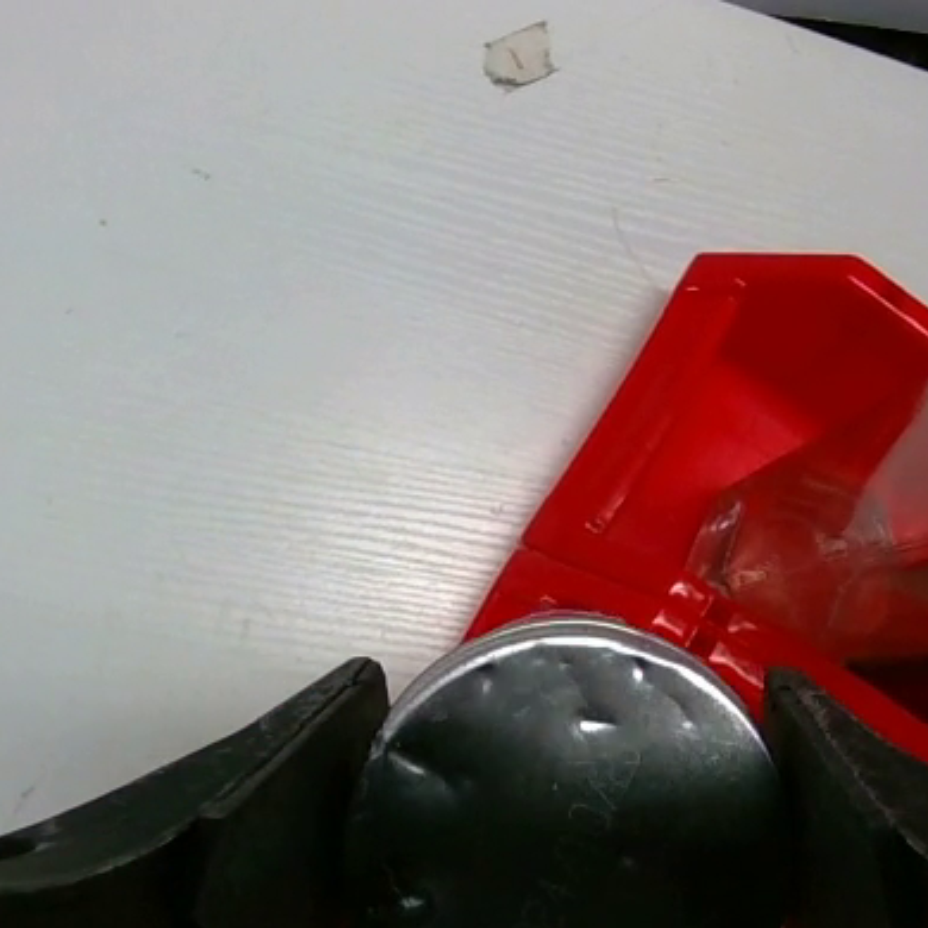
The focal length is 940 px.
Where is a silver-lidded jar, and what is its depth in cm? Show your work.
Location: (569, 834)
Opposite edges: (348, 850), (788, 850)
Apparent size = 788 - 348 = 440 px
Real size ~ 5.4 cm
Depth = focal length * real size / apparent size = 940 * 5.4 / 440 = 11.5 cm
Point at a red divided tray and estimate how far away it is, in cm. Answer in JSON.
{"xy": [772, 346], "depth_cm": 31.1}
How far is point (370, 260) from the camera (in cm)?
32.4
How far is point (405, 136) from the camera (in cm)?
33.1
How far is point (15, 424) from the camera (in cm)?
29.5
